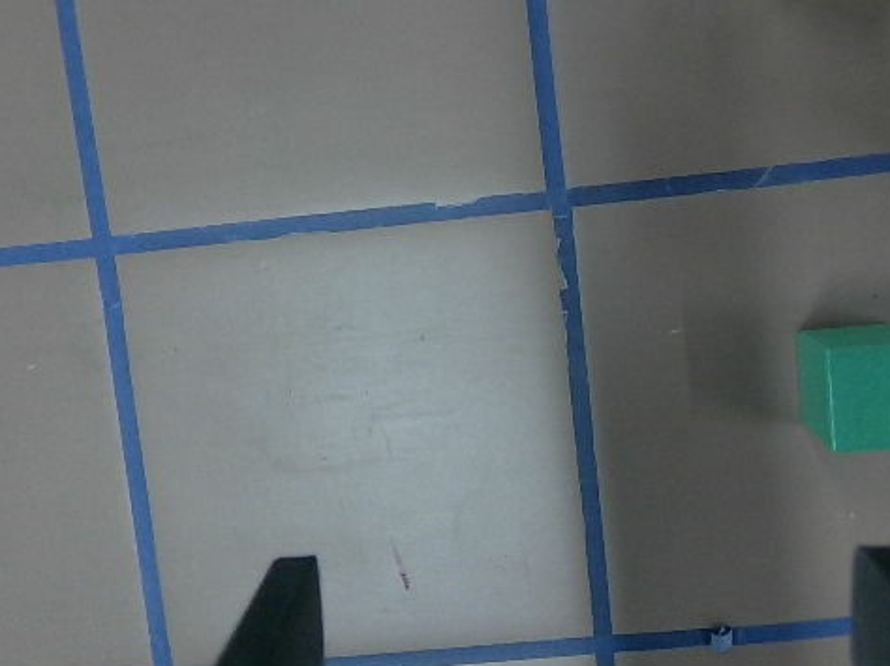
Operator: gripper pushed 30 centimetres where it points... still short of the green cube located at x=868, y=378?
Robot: no
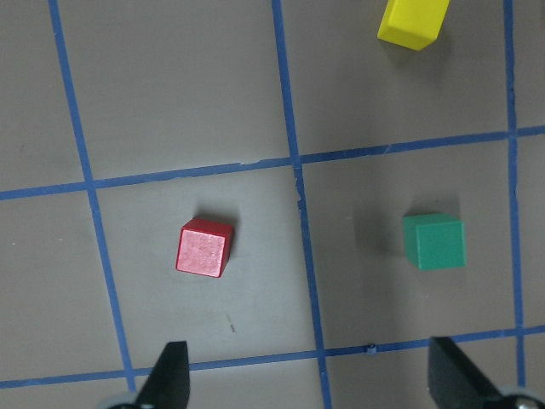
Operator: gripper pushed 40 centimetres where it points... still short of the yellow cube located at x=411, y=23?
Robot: no
